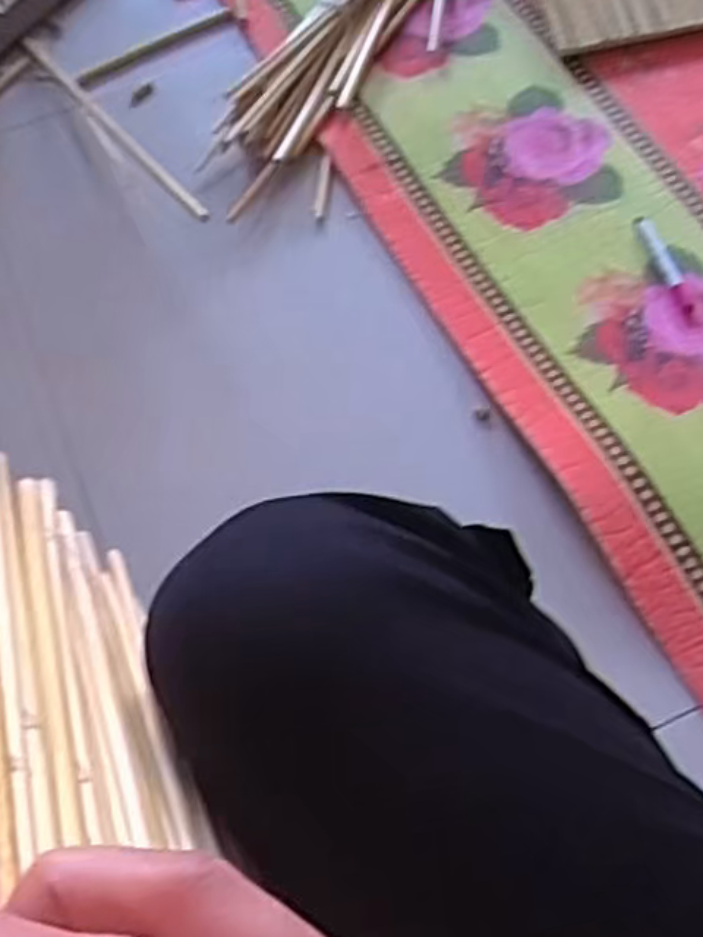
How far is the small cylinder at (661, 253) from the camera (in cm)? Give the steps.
Edges: (638, 217), (678, 286)
Real size ≈ 7.2 cm
Size in the image = √((678 - 638)² + (286 - 217)²) = 80 px
Focal length ≈ 1000 px
Distance = focal length × real size / size in the image = 1000 × 7.2 / 80 = 90.0 cm
